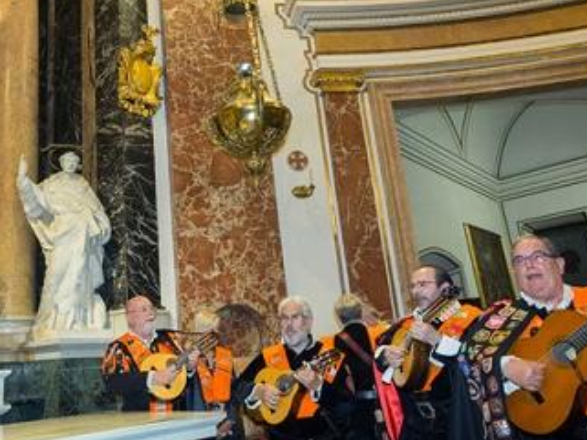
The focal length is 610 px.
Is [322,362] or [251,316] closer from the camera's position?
[322,362]

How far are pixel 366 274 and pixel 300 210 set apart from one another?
1.03 metres

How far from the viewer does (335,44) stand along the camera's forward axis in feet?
26.2

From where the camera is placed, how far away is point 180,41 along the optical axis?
6692mm

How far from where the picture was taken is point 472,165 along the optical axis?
13601 mm

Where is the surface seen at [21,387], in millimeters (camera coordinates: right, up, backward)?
(-2249, -1399, -4796)

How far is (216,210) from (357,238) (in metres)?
1.78

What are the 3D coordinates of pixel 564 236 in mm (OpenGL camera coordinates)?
(5465, -300, -13791)

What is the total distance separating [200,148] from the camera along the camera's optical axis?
651 centimetres

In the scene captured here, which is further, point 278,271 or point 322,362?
point 278,271

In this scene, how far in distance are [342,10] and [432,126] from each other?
5.28 meters

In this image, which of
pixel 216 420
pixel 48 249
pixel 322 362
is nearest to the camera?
pixel 216 420

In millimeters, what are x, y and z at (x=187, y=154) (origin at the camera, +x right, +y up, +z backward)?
(-1142, 707, -6393)

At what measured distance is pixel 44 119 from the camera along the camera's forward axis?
6643mm

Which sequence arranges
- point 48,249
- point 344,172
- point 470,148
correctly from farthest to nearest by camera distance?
1. point 470,148
2. point 344,172
3. point 48,249

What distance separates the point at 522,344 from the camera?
9.94 feet

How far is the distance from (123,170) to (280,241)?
2.02 metres

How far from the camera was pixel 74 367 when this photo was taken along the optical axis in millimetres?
5005

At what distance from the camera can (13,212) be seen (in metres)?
5.67

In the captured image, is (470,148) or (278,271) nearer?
(278,271)

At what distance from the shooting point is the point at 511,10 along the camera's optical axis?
27.0ft

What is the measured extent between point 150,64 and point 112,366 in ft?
11.8

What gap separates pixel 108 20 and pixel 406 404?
4910 mm
